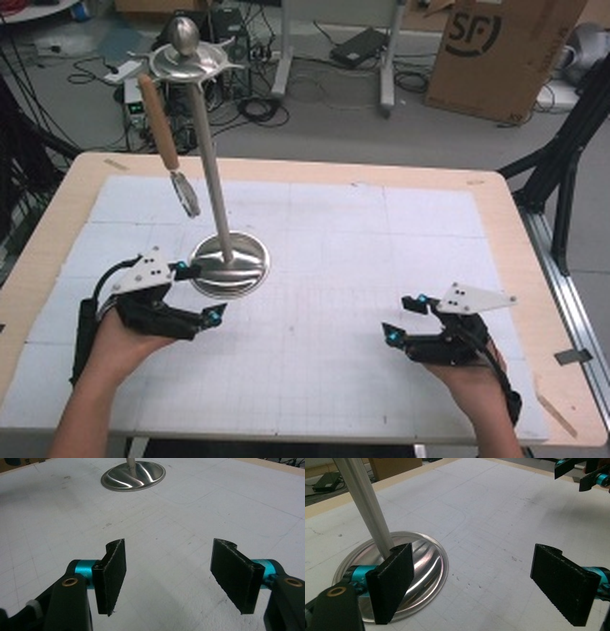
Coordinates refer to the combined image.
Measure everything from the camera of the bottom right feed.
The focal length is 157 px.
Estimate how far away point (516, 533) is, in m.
0.277
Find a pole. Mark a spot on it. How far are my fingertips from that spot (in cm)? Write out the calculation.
Where the fingertips would meet: at (470, 555), depth ≈ 11.4 cm
Pole: at (364, 505), depth ≈ 14.1 cm
Forward = object depth - fingertip depth = 14.1 - 11.4 = 2.7 cm
Right of the fingertips ≈ -9.4 cm
Down from the fingertips ≈ -4.3 cm
Straight-line distance = sqrt(forward^2 + right^2 + down^2) = sqrt(2.7^2 + (-9.4)^2 + (-4.3)^2) = 10.7 cm
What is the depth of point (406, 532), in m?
0.263
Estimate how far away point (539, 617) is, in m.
0.176
